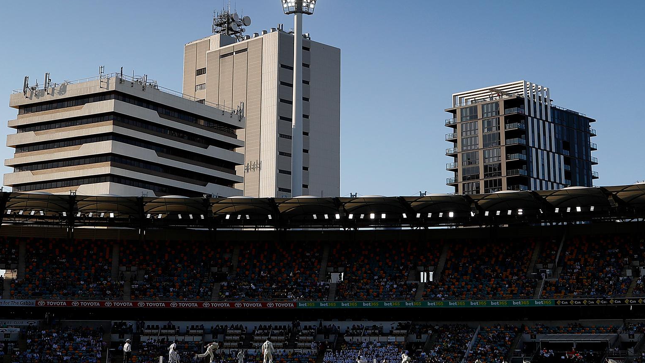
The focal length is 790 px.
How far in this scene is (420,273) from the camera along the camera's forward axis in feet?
249

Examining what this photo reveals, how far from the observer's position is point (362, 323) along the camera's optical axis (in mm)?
73138

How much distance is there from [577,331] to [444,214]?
1643 centimetres

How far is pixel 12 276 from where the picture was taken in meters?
73.1

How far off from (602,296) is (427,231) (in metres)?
18.2

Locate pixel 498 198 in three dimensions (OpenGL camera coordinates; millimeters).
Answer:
(15325, -1504, -69313)

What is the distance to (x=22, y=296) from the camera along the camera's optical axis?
231 feet

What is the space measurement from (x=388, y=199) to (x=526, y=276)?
48.0 feet

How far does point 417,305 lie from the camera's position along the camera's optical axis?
70246 mm

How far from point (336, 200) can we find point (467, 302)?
14.6 m

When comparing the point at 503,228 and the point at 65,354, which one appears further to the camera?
the point at 503,228

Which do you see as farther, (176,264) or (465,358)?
(176,264)

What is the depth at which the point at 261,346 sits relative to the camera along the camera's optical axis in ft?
226

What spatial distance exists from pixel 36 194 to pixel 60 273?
896 centimetres

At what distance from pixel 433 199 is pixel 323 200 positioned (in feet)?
32.4

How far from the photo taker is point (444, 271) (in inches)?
2966

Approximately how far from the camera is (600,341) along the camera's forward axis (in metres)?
64.7

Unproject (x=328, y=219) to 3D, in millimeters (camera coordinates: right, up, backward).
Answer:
(606, -3649, -76371)

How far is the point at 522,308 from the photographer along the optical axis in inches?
2791

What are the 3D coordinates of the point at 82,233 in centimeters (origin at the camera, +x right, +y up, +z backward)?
(-2373, -515, -7784)
